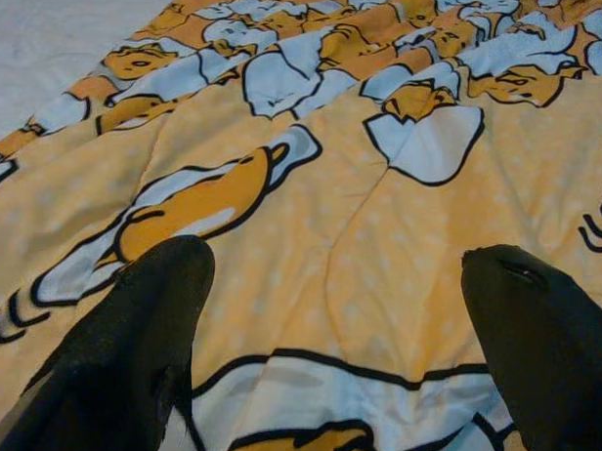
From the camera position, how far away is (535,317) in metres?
0.072

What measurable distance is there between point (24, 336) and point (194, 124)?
0.249m

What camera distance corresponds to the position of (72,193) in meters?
0.330

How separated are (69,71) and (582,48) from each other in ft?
2.506

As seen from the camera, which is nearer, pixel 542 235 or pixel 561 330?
pixel 561 330

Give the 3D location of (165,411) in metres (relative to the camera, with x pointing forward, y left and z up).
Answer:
(0.076, 0.026, -0.036)

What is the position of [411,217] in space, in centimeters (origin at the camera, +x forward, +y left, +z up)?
(31.7, -9.0, 0.6)

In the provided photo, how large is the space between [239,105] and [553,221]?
336 millimetres

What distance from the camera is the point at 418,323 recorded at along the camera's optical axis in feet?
0.812

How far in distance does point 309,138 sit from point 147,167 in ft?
0.512

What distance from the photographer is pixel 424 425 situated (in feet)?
0.708

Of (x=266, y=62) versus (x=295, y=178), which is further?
(x=266, y=62)

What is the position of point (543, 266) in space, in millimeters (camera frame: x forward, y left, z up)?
(78, -49, -8)

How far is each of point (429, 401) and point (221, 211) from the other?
201 millimetres

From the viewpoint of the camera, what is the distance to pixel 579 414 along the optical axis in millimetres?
61

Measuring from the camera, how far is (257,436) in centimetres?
21.7

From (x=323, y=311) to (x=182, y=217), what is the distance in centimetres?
14.8

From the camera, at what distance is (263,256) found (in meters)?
0.287

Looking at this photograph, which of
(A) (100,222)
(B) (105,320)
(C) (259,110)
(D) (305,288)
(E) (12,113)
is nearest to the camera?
(B) (105,320)

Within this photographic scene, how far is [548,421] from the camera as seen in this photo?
0.068 meters

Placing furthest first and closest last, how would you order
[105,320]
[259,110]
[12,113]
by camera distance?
[12,113], [259,110], [105,320]

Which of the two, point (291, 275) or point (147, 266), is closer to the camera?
point (147, 266)

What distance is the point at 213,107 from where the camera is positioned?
0.447m
